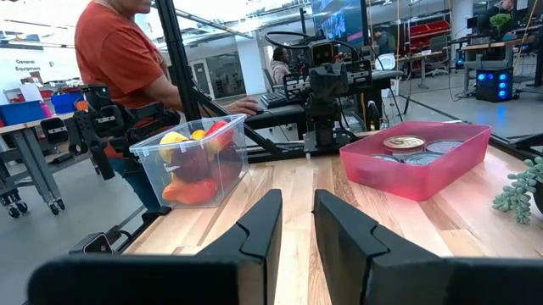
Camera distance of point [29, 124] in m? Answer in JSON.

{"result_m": 2.65}

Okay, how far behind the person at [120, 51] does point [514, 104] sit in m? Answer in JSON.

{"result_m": 2.92}

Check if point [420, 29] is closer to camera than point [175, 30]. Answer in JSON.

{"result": false}

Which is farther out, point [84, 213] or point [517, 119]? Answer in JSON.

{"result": "point [517, 119]"}

